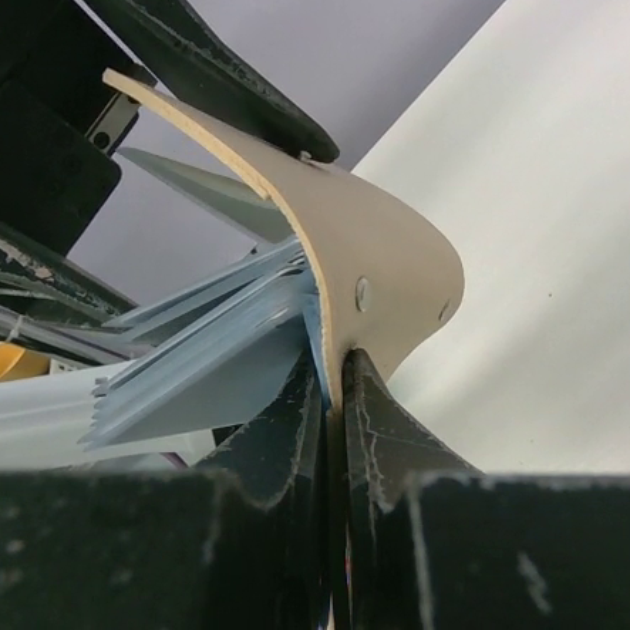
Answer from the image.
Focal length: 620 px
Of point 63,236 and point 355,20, point 63,236 is higher.
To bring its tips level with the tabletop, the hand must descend 11 inches.
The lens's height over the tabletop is 14 inches.
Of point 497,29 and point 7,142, point 497,29 is lower.
